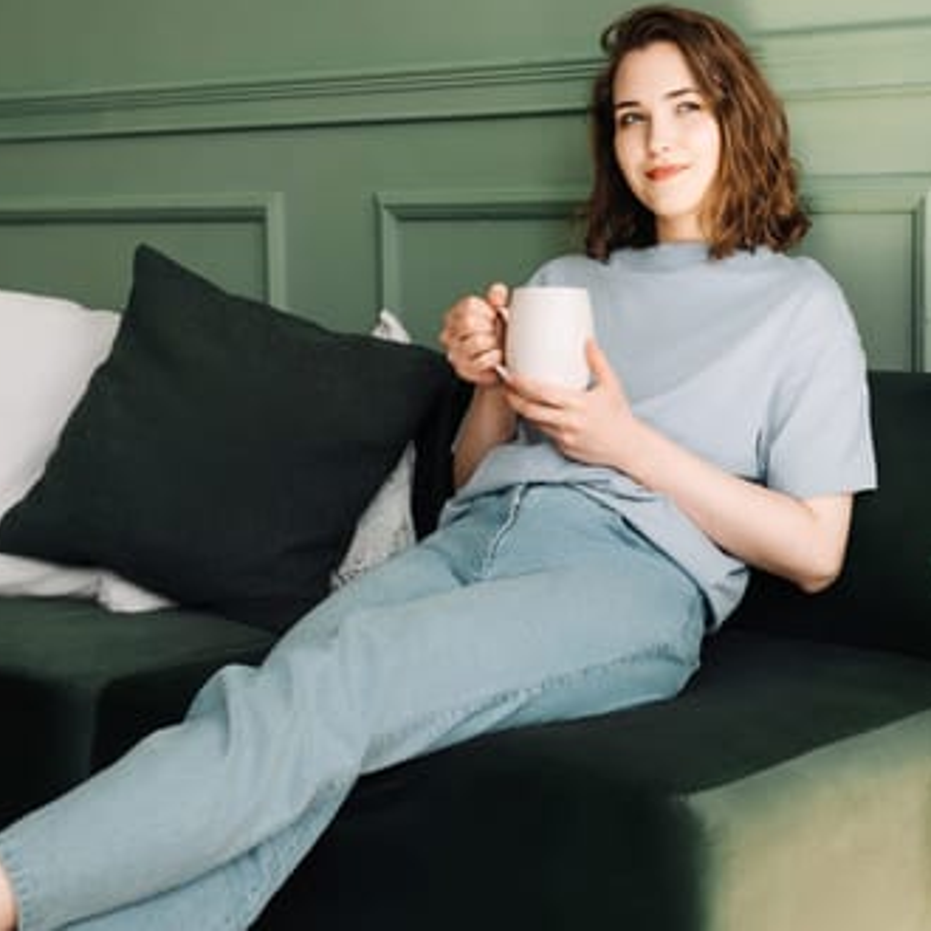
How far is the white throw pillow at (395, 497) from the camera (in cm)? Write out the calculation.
Edge pixels: (388, 310), (344, 583)
True span ≈ 32.6 cm
Apparent span = √((388 - 344)² + (583 - 310)²) = 277 px
Focal length ≈ 2020 px
Distance = focal length · true span / apparent span = 2020 · 32.6 / 277 = 237.7 cm
